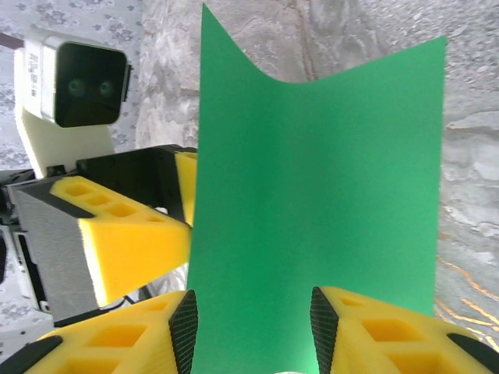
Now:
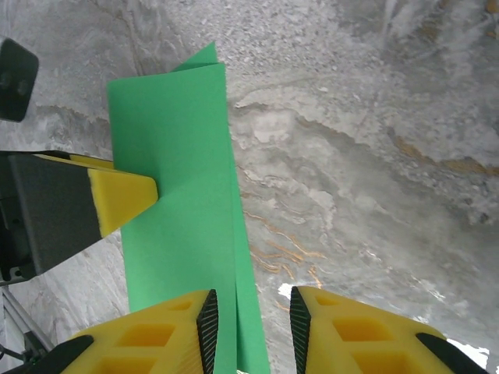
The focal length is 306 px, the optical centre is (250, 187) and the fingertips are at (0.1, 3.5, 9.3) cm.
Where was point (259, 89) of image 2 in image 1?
[496, 111]
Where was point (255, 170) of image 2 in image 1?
[464, 210]
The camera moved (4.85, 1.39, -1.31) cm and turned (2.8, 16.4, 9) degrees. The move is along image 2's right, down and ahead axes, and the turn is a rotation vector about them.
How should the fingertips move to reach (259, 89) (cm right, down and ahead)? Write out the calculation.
In image 1: (496, 111)
Lens distortion: small
Corrected for the turn = (496, 111) rotated by (-2.8, -16.4, -9) degrees = (364, 112)
Parallax in x = 364 - 259 = 105 px
Pixels from centre = 364 - 250 = 114 px
Depth = (focal length * move right - pixels from centre * move ahead) / parallax = (306 * 4.85 - 114 * (-1.31)) / 105 = (1484.1 - (-149.34)) / 105 = 1633.44 / 105 = 15.6 cm
Right of the camera = (x - centre x) * depth / focal length = (259 - 250) * 15.6 / 306 = 0.5 cm
Down from the camera = (y - centre y) * depth / focal length = (89 - 187) * 15.6 / 306 = -5.0 cm
From the fingertips = (right, down, depth) - fingertips = (0.5, -5.0, 15.6) - (0.1, 3.5, 9.3) = (0.4, -8.5, 6.3) cm
Between the fingers? no
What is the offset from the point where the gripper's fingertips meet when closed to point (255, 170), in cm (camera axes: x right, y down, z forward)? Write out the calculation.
In image 1: (464, 210)
Lens distortion: small
Corrected for the turn = (464, 210) rotated by (-2.8, -16.4, -9) degrees = (355, 198)
Parallax in x = 355 - 255 = 100 px
Pixels from centre = 355 - 250 = 105 px
Depth = (focal length * move right - pixels from centre * move ahead) / parallax = (306 * 4.85 - 105 * (-1.31)) / 100 = (1484.1 - (-137.55)) / 100 = 1621.65 / 100 = 16.2 cm
Right of the camera = (x - centre x) * depth / focal length = (255 - 250) * 16.2 / 306 = 0.3 cm
Down from the camera = (y - centre y) * depth / focal length = (170 - 187) * 16.2 / 306 = -0.9 cm
From the fingertips = (right, down, depth) - fingertips = (0.3, -0.9, 16.2) - (0.1, 3.5, 9.3) = (0.2, -4.4, 6.9) cm
Between the fingers? no
